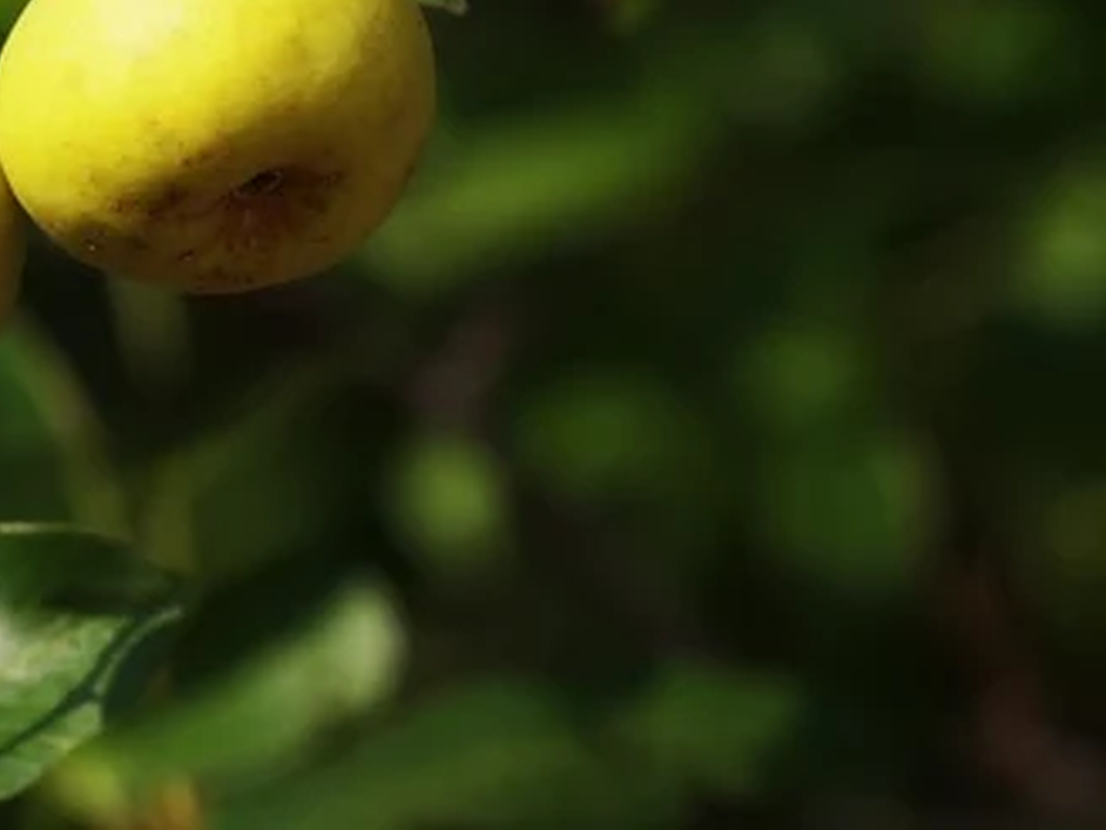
the yellow pear near column 217, row 92 depth from viewpoint (centimeters): 38.0
camera range to the fruit cluster (centimeters): 38.4
distance camera to the point at column 389, row 123 (centimeters): 39.0
estimated depth of the point at column 241, row 15 (centimeters): 38.0
real distance the fruit cluster near column 82, row 133 to the yellow pear near column 217, row 92 (centimeters): 1.3
depth reading for the point at column 38, row 82 (centimeters): 38.7
